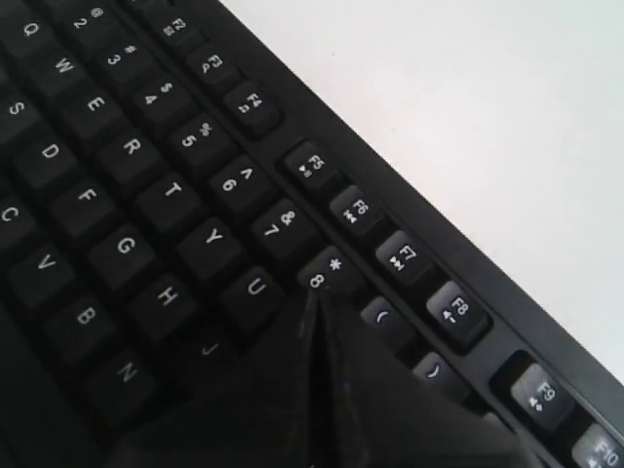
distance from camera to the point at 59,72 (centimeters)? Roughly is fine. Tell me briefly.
Close to 15cm.
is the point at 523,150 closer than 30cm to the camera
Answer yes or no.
yes
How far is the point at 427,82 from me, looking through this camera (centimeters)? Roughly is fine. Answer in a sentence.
I'd say 19cm.
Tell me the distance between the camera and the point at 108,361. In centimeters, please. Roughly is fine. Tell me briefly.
Roughly 12cm.
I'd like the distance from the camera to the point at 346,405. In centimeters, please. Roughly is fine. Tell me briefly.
7cm, roughly.
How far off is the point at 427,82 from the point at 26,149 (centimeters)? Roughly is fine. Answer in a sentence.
The distance is about 14cm.
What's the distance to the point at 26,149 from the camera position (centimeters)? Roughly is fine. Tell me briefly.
Depth: 14cm.
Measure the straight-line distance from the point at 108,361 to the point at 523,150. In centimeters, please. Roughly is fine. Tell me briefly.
approx 15cm
